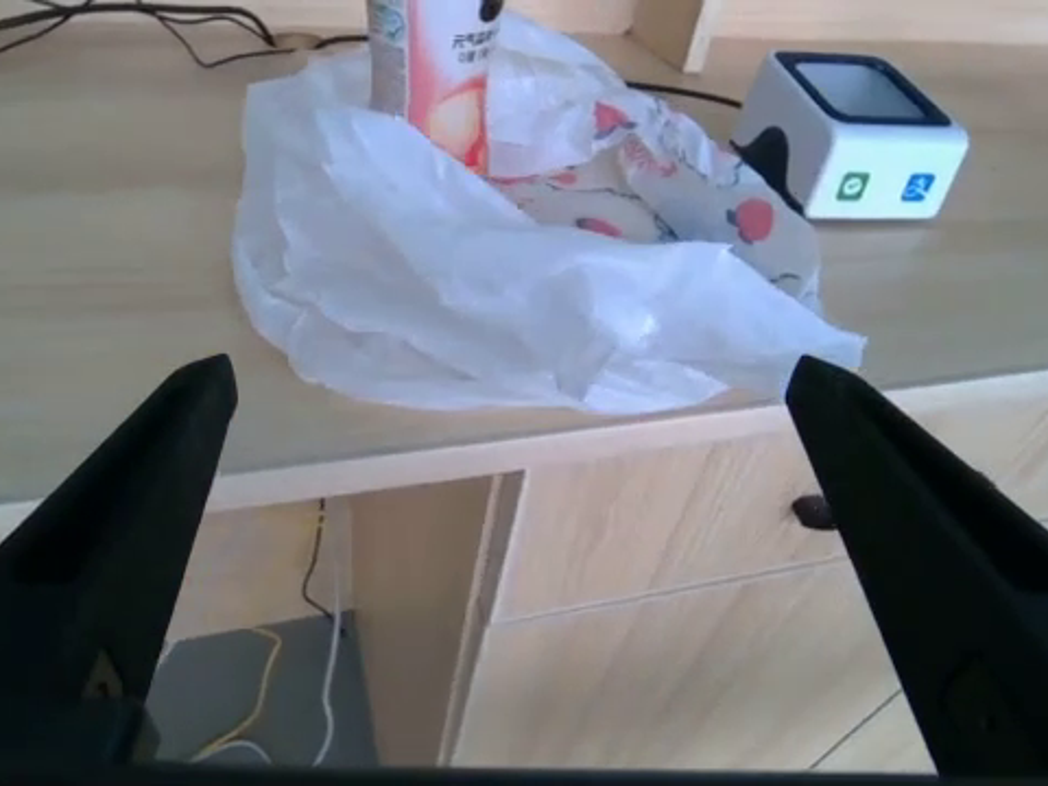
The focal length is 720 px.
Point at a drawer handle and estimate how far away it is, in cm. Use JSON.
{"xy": [811, 516], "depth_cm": 39.6}
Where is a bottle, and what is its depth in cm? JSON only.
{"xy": [433, 36], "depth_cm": 31.4}
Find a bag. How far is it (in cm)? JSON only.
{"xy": [592, 282], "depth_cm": 21.7}
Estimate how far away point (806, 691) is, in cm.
64.1
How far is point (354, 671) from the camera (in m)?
1.160
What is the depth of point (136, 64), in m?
0.531
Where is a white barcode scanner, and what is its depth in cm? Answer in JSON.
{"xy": [846, 138], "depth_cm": 42.7}
